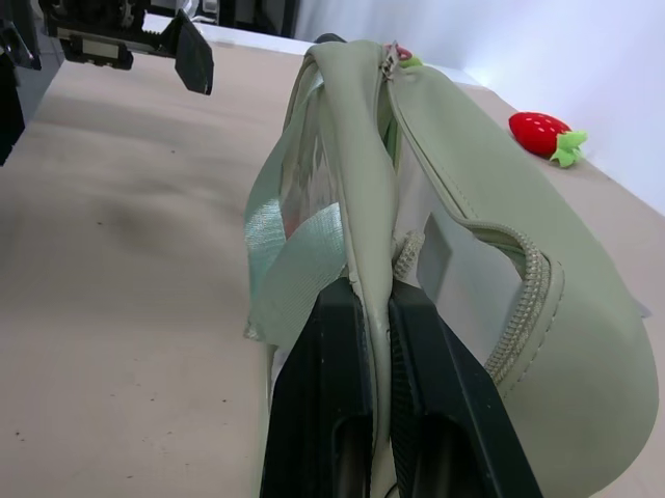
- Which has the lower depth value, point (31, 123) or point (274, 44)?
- point (31, 123)
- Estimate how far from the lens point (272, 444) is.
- roughly 6.0 cm
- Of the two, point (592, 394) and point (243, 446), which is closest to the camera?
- point (592, 394)
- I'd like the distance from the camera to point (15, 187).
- roughly 30.6 cm
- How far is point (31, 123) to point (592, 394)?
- roughly 45.7 cm
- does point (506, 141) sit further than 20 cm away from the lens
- no
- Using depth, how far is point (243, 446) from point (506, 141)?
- roughly 18.2 cm
